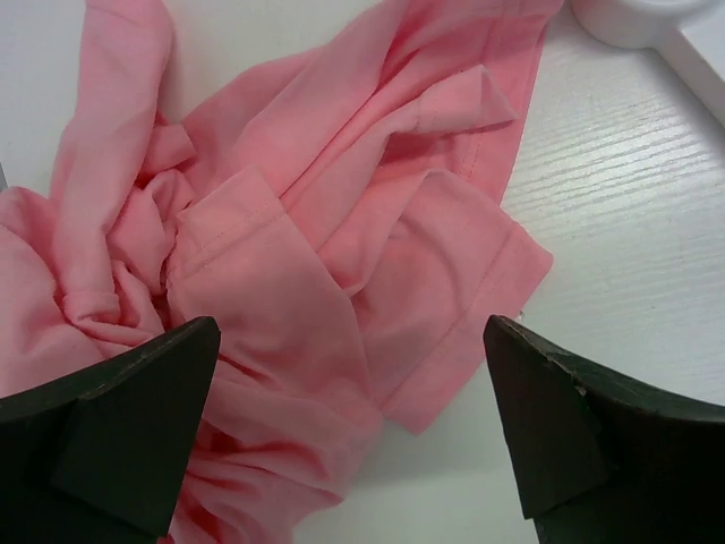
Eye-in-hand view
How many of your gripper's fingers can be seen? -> Two gripper fingers can be seen.
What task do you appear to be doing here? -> Handling or folding cloth
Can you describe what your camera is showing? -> A crumpled pink cloth with stitched hems lies on a pale surface between two dark gripper fingers, with part of a white object in the top right corner.
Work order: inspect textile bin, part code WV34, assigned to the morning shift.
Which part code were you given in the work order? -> The part code in the work order is WV34.
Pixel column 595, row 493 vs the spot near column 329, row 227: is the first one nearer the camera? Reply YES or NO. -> YES
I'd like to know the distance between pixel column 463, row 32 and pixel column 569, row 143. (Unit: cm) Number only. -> 6.7
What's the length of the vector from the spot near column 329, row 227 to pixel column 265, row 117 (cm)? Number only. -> 5.9
